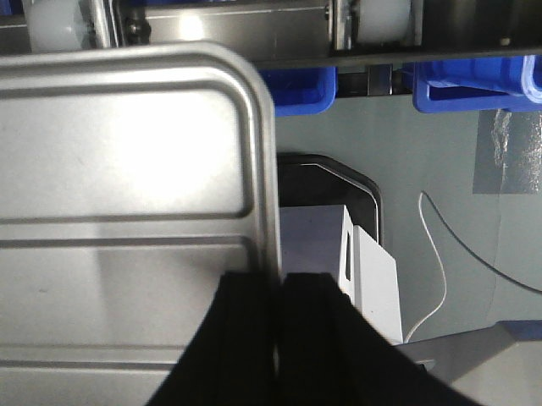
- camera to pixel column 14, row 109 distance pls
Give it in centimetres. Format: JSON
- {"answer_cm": 12.0}
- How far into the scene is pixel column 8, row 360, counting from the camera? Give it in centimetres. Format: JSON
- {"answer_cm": 14.6}
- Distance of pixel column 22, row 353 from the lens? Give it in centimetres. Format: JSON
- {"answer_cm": 14.4}
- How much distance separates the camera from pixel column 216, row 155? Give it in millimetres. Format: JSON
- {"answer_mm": 114}
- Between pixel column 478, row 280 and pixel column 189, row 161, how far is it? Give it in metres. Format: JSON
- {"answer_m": 1.204}
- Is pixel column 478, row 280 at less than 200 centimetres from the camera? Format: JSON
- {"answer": true}
